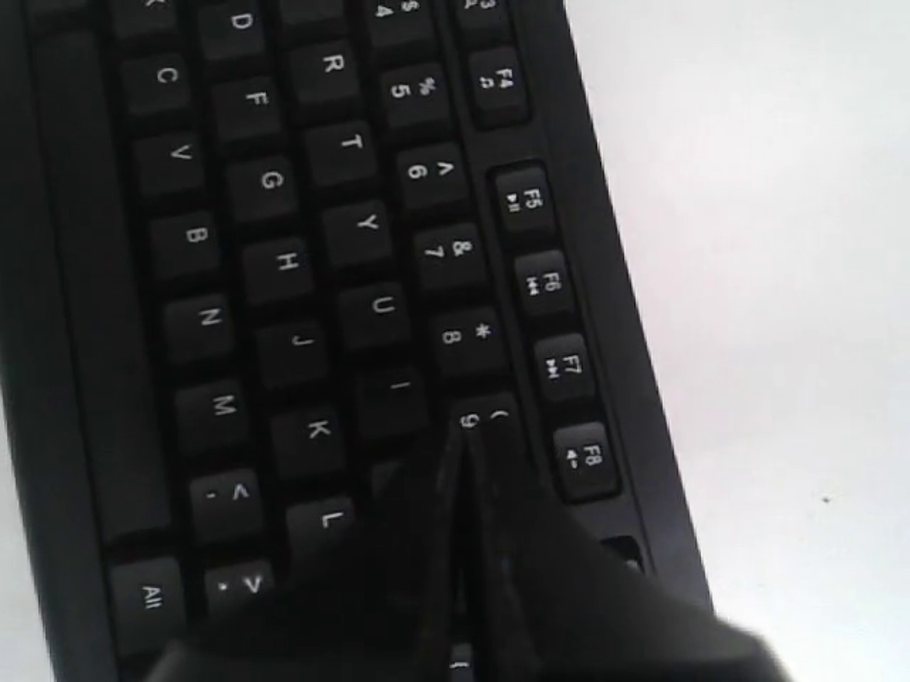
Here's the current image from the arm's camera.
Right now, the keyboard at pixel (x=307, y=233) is seven centimetres from the gripper tips.
